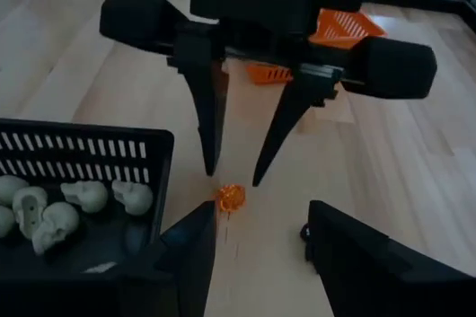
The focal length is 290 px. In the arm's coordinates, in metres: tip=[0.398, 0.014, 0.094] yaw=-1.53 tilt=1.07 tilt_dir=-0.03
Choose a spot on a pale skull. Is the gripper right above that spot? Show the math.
Pale skull: at (60, 224)
Spot straight below the gripper: (231, 295)
Gap right in the image ≈ -0.111 m
Gap up in the image ≈ 0.035 m
Image right, in the arm's axes = (cos(yaw), sin(yaw)) = (cos(-1.53), sin(-1.53)) = (0.041, -0.999)
Image up, in the arm's axes = (-sin(yaw), cos(yaw)) = (0.999, 0.041)
Move = gap right · image right + gap up · image up = -0.111 · (0.041, -0.999) + 0.035 · (0.999, 0.041) = (0.030, 0.112) m
Goal = tip + move = (0.398, 0.014) + (0.030, 0.112) = (0.428, 0.126) m
Length of the move = √(0.030² + 0.112²) = 0.116 m
Lined up (within 0.02 m)? 0.116 ≥ 0.02, so no
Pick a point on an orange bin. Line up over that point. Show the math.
Orange bin: at (343, 27)
Spot straight below the gripper: (231, 295)
Gap right in the image ≈ 0.134 m
Gap up in the image ≈ 0.305 m
Image right, in the arm's axes = (cos(yaw), sin(yaw)) = (cos(-1.53), sin(-1.53)) = (0.041, -0.999)
Image up, in the arm's axes = (-sin(yaw), cos(yaw)) = (0.999, 0.041)
Move = gap right · image right + gap up · image up = 0.134 · (0.041, -0.999) + 0.305 · (0.999, 0.041) = (0.310, -0.121) m
Goal = tip + move = (0.398, 0.014) + (0.310, -0.121) = (0.708, -0.107) m
Length of the move = √(0.310² + (-0.121)²) = 0.333 m
Lined up to begin with (within 0.02 m)? 0.333 ≥ 0.02, so no
